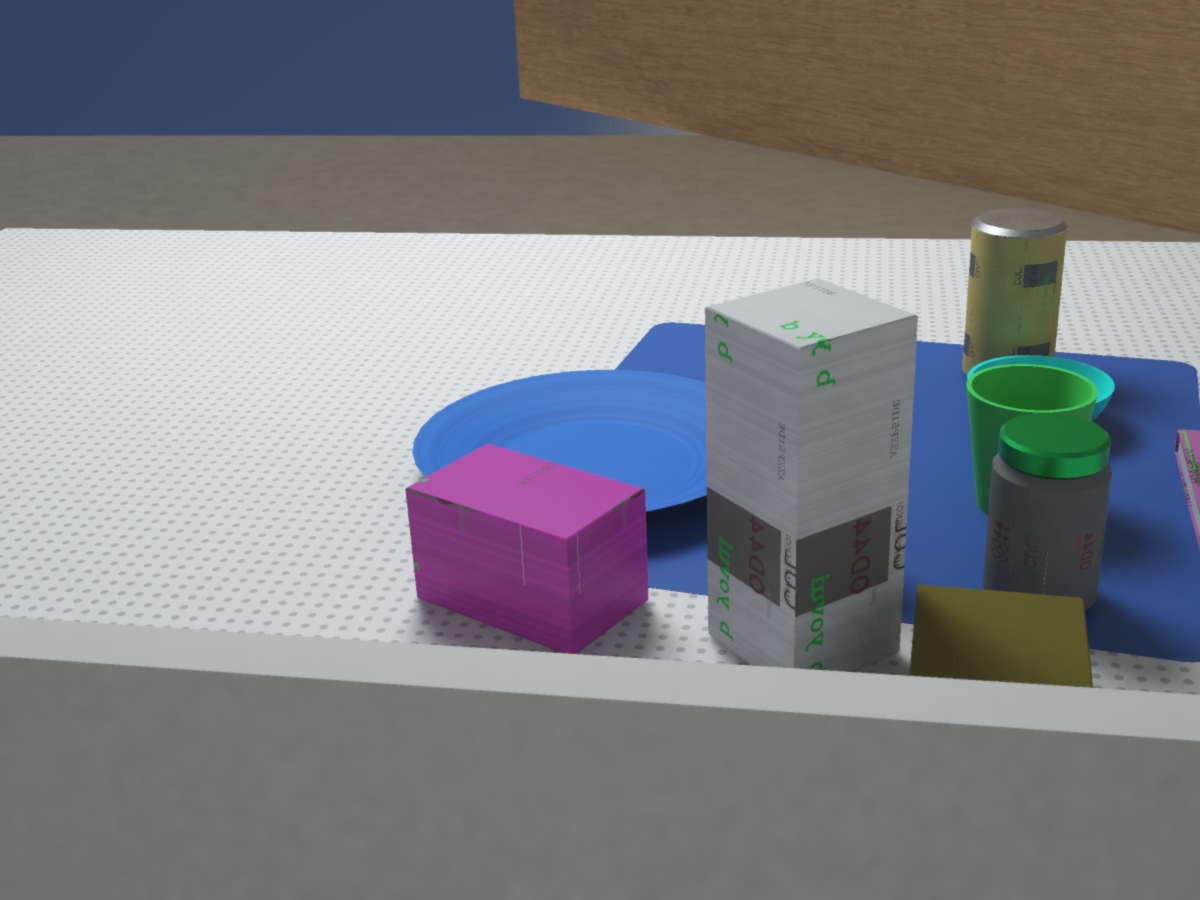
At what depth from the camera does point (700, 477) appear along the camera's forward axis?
3.054 feet

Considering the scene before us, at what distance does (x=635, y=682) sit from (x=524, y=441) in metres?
0.629

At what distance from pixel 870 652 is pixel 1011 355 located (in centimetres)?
38.7

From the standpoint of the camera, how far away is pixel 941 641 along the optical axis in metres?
0.678

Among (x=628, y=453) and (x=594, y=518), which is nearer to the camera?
(x=594, y=518)

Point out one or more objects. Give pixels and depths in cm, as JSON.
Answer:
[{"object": "box", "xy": [529, 546], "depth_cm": 74.7}, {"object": "can", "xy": [1013, 285], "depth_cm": 102.2}]

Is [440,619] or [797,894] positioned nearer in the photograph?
[797,894]

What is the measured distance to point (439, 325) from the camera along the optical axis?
1.243 metres

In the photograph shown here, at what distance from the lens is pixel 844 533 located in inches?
27.41

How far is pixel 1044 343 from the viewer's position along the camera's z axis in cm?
104.4

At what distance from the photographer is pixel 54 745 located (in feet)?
1.365

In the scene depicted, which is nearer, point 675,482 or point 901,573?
point 901,573

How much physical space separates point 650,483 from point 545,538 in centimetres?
20.8

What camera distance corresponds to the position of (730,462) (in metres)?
0.711

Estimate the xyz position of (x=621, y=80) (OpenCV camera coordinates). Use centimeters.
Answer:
(8.4, -144.8, 562.9)

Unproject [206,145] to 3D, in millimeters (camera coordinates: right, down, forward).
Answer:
(-1522, -1178, 5555)

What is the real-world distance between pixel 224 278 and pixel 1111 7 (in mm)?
3320

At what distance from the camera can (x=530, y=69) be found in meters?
6.047
